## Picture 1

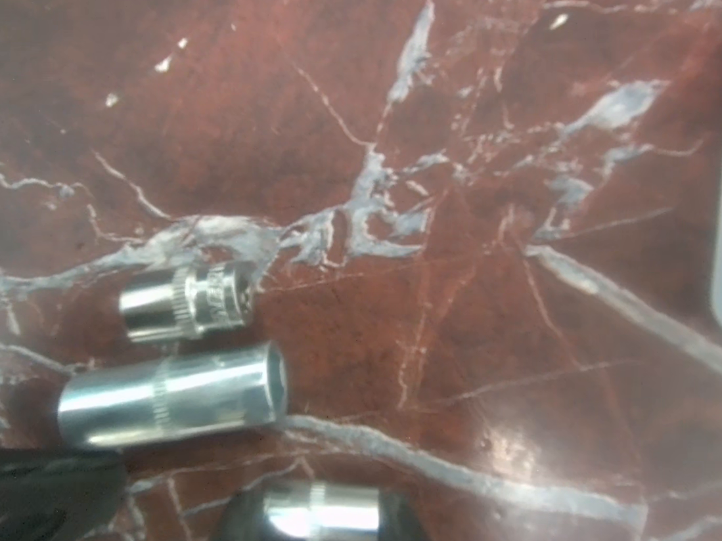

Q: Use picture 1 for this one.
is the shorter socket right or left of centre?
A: left
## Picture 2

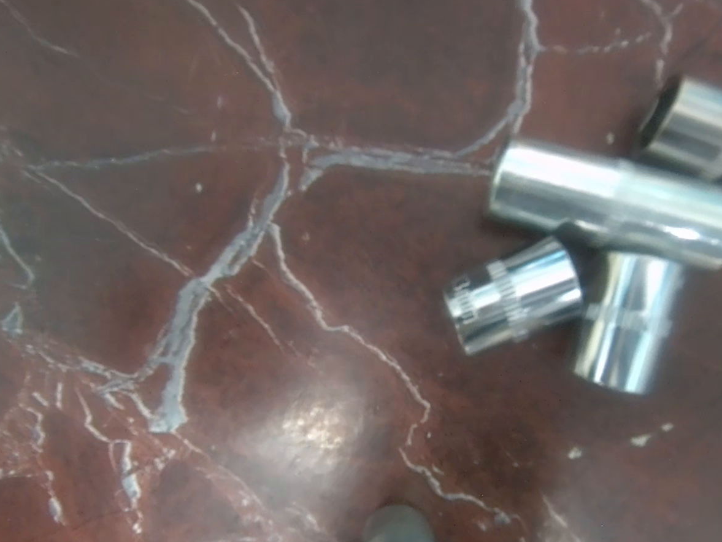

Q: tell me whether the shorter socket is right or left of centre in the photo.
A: right
